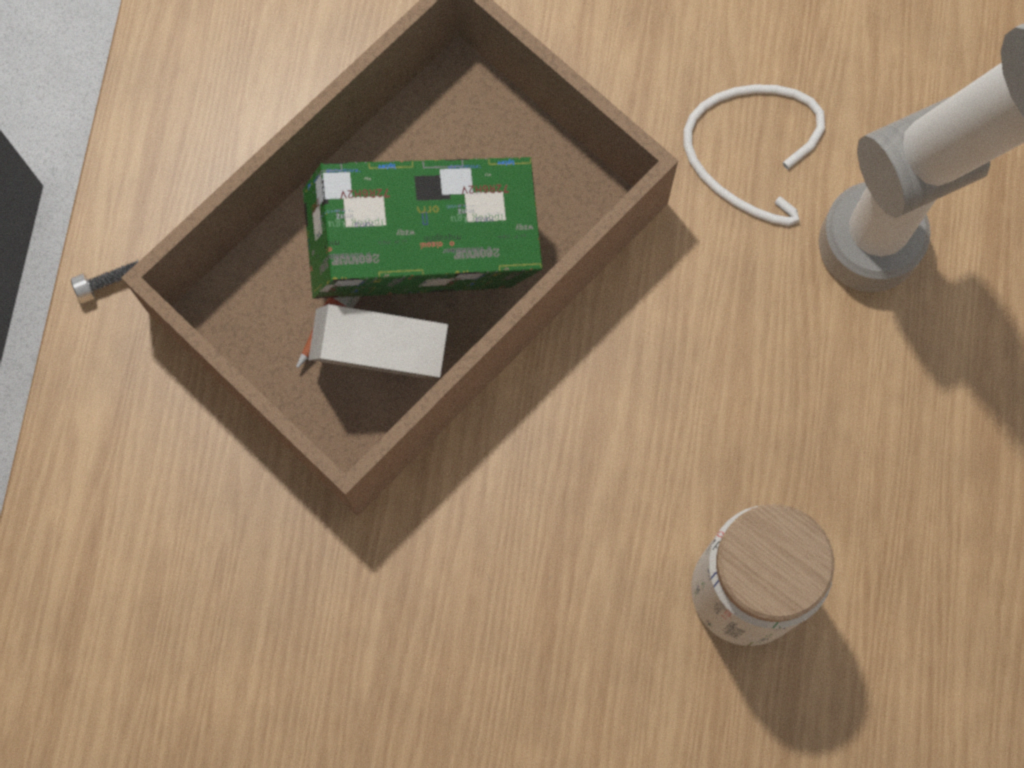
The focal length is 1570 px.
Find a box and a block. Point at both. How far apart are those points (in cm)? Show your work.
Box: pixel (421, 226), depth ≈ 97.1 cm
Block: pixel (378, 341), depth ≈ 98.3 cm
Gap in the image plane ≈ 7.6 cm
Depth gap = 98.3 − 97.1 = 1.2 cm
Straight-line distance = √(gap in the image plane² + depth gap²) = √(7.6² + 1.2²) = 7.7 cm
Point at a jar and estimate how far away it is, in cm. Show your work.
Position in the image: (763, 574)
Edge pixels: (719, 532), (805, 618)
Size in pixels = √((805 − 719)² + (618 − 532)²) = 122 px
Actual size ≈ 6.8 cm
Distance = focal length × actual size ÷ size in pixels = 1570 × 6.8 ÷ 122 = 87.5 cm
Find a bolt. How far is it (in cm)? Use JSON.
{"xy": [98, 282], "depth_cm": 105.3}
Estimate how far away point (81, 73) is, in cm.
198.6
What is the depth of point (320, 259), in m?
0.98
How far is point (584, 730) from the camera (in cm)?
98.7
